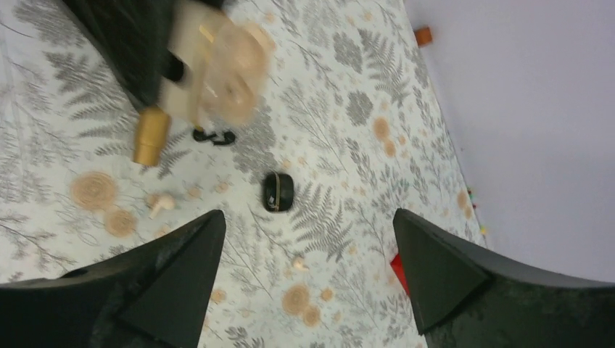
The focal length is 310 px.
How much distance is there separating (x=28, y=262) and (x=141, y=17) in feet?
0.967

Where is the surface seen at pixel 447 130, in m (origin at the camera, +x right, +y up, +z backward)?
(0.291, 0.101, -0.665)

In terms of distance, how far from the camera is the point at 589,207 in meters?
0.571

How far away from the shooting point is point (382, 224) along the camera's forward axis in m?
0.553

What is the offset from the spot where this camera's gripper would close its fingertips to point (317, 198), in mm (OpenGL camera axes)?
(11, -13, -324)

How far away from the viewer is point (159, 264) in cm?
8.6

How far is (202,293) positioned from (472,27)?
0.617 metres

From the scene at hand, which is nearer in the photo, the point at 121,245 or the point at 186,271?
the point at 186,271

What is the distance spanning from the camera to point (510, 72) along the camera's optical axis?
1.778 ft

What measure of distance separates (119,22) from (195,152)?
260mm

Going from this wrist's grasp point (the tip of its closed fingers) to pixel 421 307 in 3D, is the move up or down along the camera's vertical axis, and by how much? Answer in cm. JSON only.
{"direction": "down", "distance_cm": 2.9}

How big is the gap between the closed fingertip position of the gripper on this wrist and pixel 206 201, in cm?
26.2

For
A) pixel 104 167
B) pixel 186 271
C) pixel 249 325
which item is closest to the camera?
pixel 186 271

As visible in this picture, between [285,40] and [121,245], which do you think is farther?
[285,40]

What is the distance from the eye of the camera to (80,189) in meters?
0.309

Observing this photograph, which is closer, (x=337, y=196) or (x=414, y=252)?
(x=414, y=252)

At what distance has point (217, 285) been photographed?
15.27 inches

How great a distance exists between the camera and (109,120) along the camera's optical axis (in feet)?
1.060

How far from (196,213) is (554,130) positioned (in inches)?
23.64

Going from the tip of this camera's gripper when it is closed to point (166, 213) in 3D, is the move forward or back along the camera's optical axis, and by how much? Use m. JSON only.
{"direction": "forward", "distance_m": 0.205}

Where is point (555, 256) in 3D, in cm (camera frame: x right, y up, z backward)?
(53.2, -17.1, -67.2)

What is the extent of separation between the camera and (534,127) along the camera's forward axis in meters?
0.562

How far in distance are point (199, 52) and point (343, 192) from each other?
39.4cm

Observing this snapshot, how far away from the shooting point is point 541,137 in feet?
1.847

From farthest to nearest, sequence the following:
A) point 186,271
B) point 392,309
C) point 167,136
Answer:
point 392,309
point 167,136
point 186,271

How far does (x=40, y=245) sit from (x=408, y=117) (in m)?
0.561

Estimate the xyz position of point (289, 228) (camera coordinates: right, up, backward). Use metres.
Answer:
(-0.029, -0.073, -0.446)
